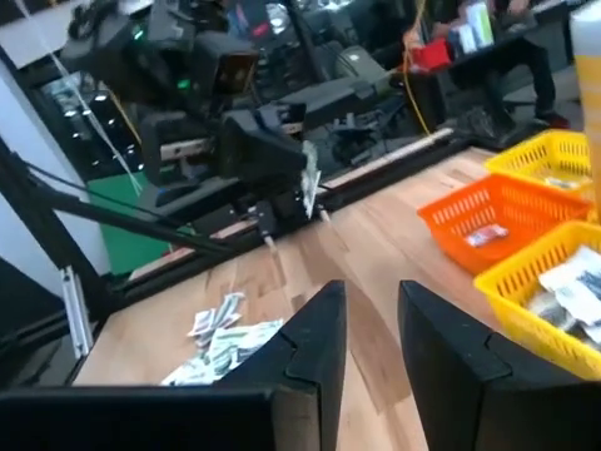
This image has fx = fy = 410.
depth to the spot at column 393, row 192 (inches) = 28.0
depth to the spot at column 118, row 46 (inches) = 13.6
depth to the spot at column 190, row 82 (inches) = 14.9
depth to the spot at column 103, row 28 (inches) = 14.1
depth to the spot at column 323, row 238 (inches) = 25.9
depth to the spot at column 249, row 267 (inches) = 26.7
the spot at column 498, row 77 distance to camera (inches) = 114.1
